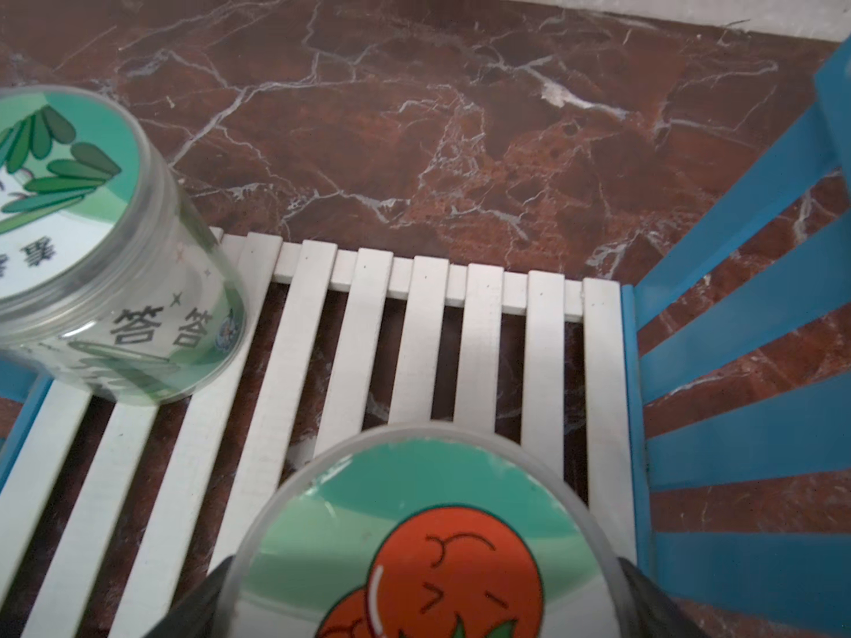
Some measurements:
Q: displacement to the seed container seen at <420, 540>, fingertip origin, gripper axes
Answer in a sentence.
A: For the jaws to reach the seed container seen at <420, 540>, they need to travel 0.0 inches to the left, 1.0 inches up and 0.5 inches back.
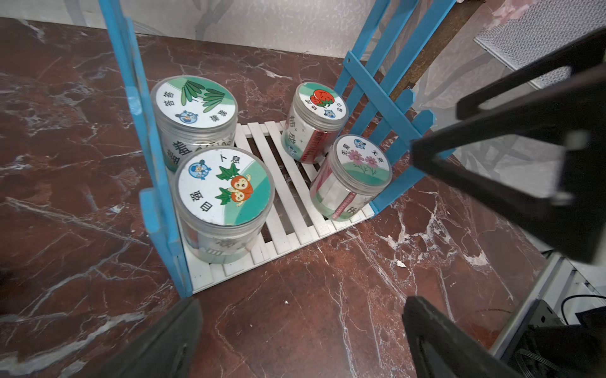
Q: displacement to the green-pod lid seen at <194, 101>, fingertip origin, gripper axes
Answer in a sentence.
A: For the jaws to reach the green-pod lid seen at <194, 101>, they need to travel 4.4 inches to the left, 2.5 inches up and 6.9 inches forward.
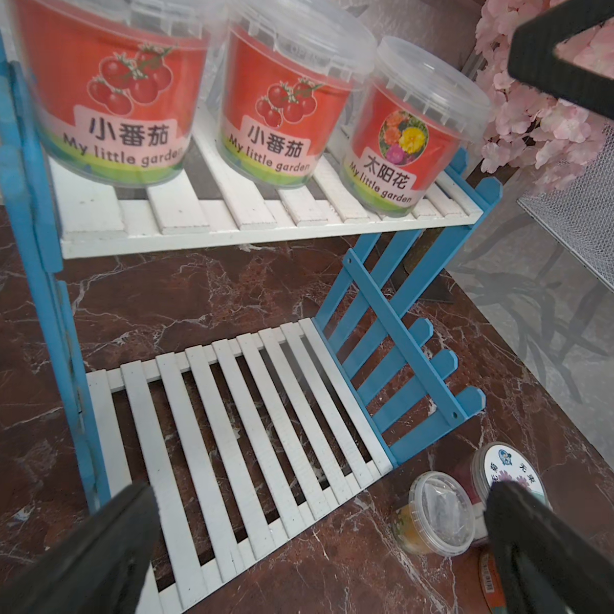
Q: displacement to the flower-label tub seen at <409, 127>, fingertip origin, gripper axes
Answer in a sentence.
A: For the jaws to reach the flower-label tub seen at <409, 127>, they need to travel 1.8 inches to the right, 3.3 inches up and 5.3 inches forward.
